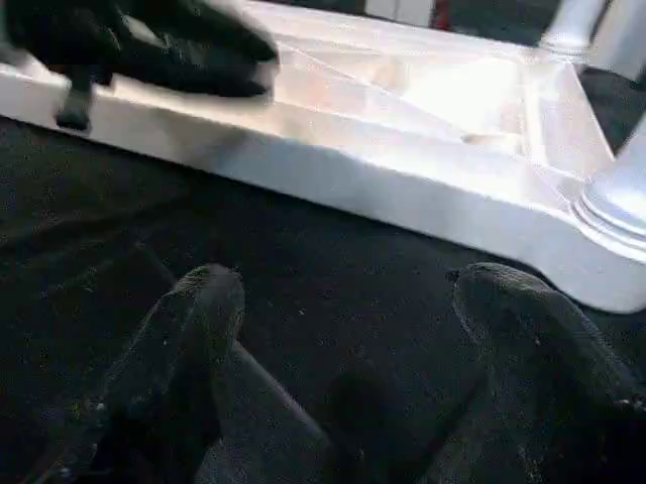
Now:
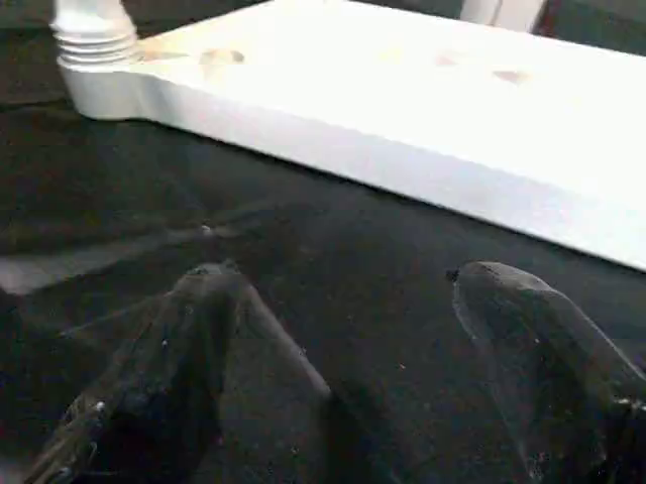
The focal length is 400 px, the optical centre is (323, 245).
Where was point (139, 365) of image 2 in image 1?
on the gripper
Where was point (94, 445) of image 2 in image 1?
on the gripper
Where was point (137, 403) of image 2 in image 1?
on the gripper
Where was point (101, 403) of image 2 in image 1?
on the gripper
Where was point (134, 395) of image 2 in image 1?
on the gripper
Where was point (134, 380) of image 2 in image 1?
on the gripper
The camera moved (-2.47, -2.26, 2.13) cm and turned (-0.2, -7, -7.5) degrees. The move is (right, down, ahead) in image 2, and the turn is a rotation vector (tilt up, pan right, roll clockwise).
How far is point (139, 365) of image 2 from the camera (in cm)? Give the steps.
Match in image 1: it moves with the camera, so can't triangulate
Depth ≈ 6.5 cm
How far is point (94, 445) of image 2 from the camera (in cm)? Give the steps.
Match in image 1: it moves with the camera, so can't triangulate
Depth ≈ 5.4 cm
